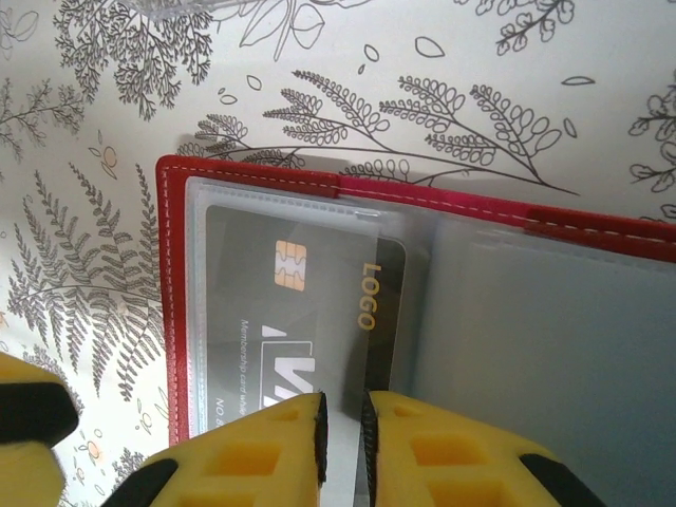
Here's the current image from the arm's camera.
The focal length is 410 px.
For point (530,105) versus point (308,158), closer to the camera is point (530,105).
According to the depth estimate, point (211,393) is twelve centimetres from the camera.
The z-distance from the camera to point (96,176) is fifteen centimetres.
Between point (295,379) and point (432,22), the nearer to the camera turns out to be point (432,22).
